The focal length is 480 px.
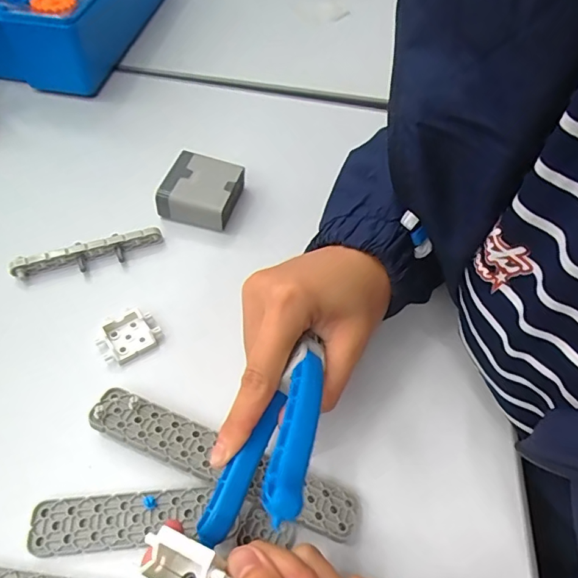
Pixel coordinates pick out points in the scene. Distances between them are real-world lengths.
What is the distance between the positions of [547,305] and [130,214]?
0.42 metres

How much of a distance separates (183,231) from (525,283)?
235mm

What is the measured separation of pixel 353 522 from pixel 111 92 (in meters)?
0.41

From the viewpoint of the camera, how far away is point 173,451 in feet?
0.82

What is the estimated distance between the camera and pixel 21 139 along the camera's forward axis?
0.40 metres

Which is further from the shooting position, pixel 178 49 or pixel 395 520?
pixel 178 49

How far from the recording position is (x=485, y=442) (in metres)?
0.28

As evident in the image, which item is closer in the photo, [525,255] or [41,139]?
[525,255]

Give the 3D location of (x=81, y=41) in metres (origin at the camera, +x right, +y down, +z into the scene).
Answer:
(-0.178, -0.213, 0.408)

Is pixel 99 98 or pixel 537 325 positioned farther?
pixel 99 98

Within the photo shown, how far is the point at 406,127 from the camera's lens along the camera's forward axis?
0.725 ft

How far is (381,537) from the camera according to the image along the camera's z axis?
24.4cm

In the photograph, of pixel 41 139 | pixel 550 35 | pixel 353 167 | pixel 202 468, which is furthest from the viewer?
pixel 41 139

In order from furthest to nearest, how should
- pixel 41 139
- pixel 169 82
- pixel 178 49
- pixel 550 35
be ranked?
1. pixel 178 49
2. pixel 169 82
3. pixel 41 139
4. pixel 550 35

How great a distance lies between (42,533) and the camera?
0.23m

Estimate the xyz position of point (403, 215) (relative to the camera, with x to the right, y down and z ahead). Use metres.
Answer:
(0.065, -0.041, 0.267)

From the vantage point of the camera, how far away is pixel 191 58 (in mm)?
542

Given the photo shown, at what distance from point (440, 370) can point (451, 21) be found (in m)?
0.20

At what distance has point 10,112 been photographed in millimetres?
412

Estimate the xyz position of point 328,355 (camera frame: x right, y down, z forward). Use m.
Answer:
(0.021, 0.035, 0.248)

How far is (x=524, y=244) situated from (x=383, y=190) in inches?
3.84

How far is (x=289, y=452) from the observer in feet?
0.60

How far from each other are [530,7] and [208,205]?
226mm
